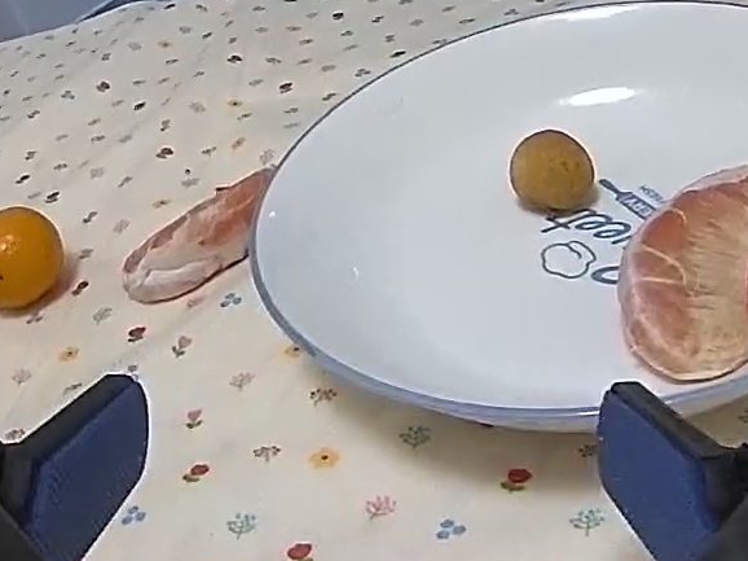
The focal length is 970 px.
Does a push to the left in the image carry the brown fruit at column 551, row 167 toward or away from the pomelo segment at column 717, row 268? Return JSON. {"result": "away from"}
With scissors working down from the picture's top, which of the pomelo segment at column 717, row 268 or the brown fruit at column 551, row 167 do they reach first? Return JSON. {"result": "the brown fruit"}
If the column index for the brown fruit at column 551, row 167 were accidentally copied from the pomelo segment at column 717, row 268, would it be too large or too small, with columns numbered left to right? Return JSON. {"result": "too large"}
